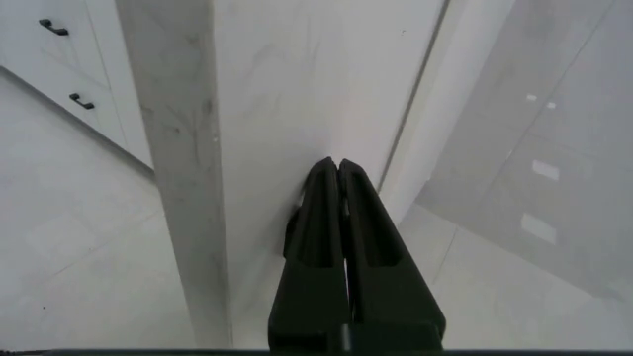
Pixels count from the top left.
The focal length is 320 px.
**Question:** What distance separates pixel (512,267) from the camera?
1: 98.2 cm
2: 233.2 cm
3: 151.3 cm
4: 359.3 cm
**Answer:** 1

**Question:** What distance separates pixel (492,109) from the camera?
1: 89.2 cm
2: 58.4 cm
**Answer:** 1

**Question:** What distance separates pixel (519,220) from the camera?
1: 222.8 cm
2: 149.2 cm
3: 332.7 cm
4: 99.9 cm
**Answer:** 4

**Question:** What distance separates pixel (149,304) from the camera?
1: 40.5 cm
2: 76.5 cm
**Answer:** 2

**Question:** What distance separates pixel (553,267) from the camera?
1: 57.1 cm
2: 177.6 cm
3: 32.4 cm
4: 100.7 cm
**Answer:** 4

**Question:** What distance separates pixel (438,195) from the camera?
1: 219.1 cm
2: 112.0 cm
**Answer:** 2

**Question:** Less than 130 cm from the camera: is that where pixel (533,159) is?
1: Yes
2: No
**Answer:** 1

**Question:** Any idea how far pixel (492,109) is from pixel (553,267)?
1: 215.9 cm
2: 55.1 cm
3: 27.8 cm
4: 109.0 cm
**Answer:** 2

